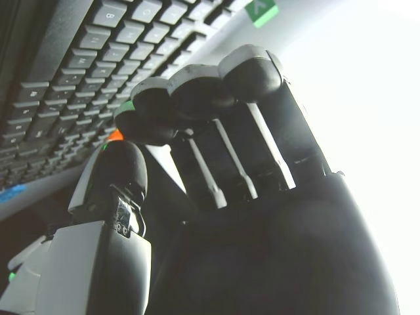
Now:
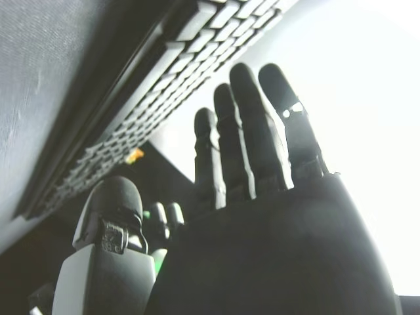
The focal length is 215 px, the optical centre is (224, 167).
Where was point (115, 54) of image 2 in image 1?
out of view
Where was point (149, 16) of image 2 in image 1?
out of view
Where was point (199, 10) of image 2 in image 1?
out of view
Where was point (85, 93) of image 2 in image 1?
out of view
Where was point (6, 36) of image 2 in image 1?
out of view
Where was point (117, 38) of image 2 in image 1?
out of view
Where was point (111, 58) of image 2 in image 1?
out of view
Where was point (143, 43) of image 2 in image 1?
out of view
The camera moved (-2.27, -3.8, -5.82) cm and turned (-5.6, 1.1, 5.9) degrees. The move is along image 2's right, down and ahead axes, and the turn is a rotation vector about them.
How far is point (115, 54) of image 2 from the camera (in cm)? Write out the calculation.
Match in image 1: out of view, so can't triangulate
Depth by eye ≈ 11.5 cm
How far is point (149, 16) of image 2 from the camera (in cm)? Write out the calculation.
Match in image 1: out of view, so can't triangulate
Depth by eye ≈ 9.9 cm
